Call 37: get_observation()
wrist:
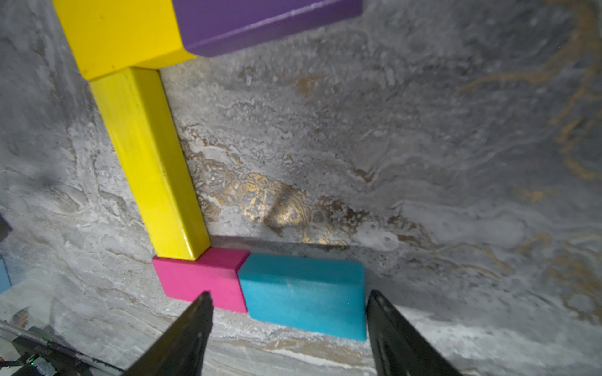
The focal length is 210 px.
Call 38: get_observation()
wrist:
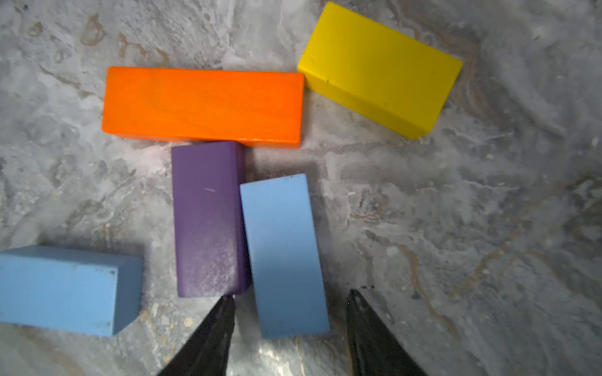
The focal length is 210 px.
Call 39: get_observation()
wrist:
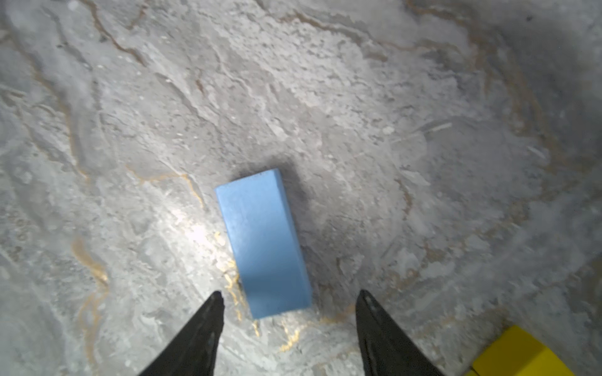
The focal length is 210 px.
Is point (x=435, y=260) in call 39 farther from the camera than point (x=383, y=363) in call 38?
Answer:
yes
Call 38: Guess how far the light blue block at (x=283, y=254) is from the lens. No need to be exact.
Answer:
85 millimetres
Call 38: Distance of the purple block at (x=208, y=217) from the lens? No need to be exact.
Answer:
88 millimetres
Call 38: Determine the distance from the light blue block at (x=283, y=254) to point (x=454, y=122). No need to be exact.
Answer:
94 millimetres
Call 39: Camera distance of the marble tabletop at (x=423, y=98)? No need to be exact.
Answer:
106 millimetres
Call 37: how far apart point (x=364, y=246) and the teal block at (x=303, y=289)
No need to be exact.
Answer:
33 millimetres
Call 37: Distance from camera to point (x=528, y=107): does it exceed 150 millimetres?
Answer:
no
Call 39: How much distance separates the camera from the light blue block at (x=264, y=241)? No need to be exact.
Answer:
94 millimetres
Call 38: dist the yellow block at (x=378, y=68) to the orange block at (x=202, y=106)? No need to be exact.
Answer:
76 millimetres
